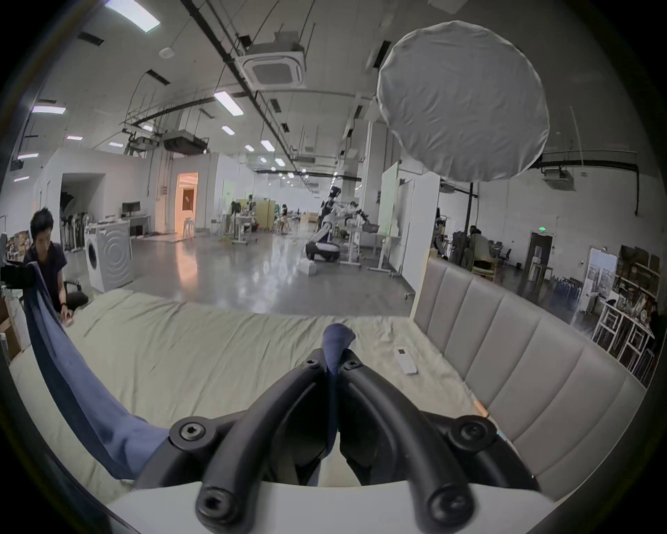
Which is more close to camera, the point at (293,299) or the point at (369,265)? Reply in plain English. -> Comparing how far the point at (293,299) and the point at (369,265) are from the camera, the nearer is the point at (293,299).
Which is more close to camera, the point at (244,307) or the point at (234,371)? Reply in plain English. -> Comparing how far the point at (244,307) and the point at (234,371) are from the camera, the nearer is the point at (234,371).
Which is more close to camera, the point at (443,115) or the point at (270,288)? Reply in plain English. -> Comparing how far the point at (443,115) and the point at (270,288) are from the camera, the nearer is the point at (443,115).
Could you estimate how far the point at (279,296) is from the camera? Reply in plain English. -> The z-distance from the camera to the point at (279,296) is 228 cm.
